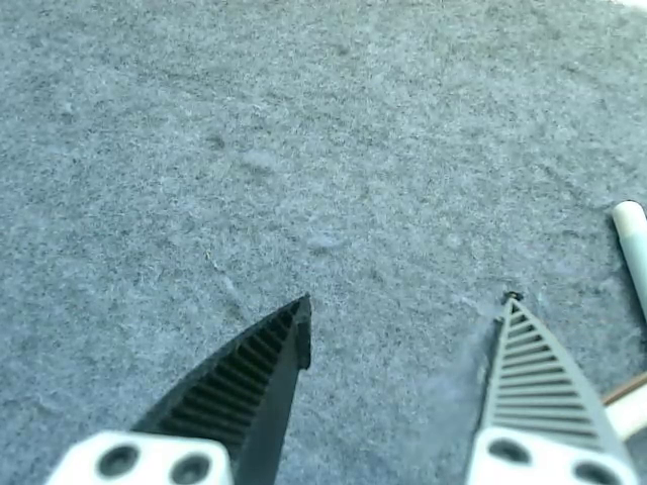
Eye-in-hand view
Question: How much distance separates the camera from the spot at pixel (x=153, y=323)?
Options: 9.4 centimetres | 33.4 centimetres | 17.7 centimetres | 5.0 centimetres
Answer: 17.7 centimetres

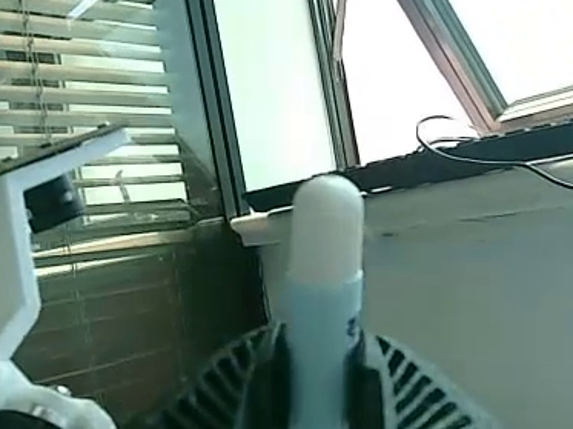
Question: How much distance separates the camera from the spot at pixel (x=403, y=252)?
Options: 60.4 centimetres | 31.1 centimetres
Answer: 60.4 centimetres

